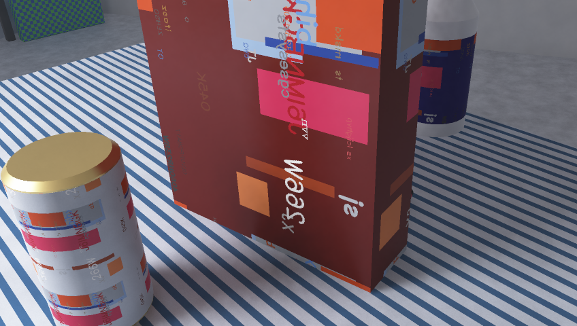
Question: What's the straight distance from the can at [80, 229] over to pixel [547, 275]? A rough figure will do.
Answer: ~313 mm

Question: closest to cam between pixel [445, 5] and the can at [80, 229]?
Answer: The can at [80, 229]

Question: How much farther away does pixel [547, 275] sit than pixel [324, 2]? A rough figure will do.
Answer: ~89 mm

Question: Let me check the distance from pixel [331, 111] to pixel [75, 241]. A rough figure will do.
Answer: ~165 mm

Question: Is distance camera to pixel [75, 241] smaller than 200 mm? Reply YES or NO.
Answer: NO

Question: the depth at pixel [487, 323]? A rough figure will do.
Answer: ~345 mm

Question: In the actual world, pixel [487, 323] is how far from pixel [324, 2]? A rough figure will do.
Answer: ~226 mm

